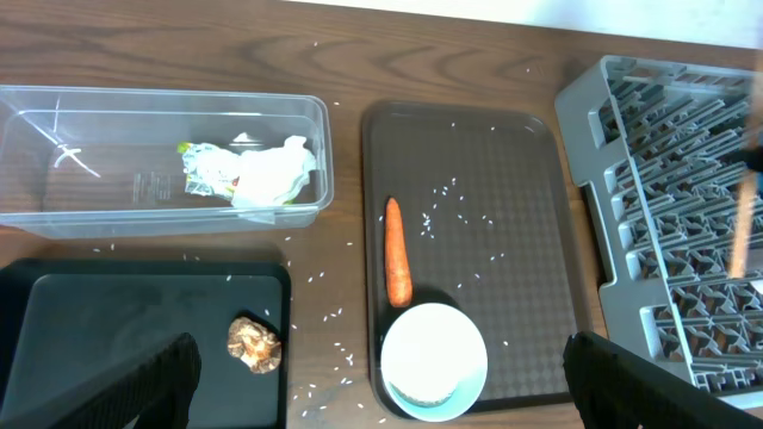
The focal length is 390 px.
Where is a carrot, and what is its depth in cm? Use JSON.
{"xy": [396, 255], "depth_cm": 46.7}
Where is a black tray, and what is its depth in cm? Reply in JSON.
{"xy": [430, 143], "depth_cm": 55.3}
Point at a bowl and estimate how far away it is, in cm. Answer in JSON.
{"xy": [433, 347], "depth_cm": 44.6}
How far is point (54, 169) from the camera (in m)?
0.433
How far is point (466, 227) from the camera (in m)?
0.524
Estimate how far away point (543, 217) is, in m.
0.556
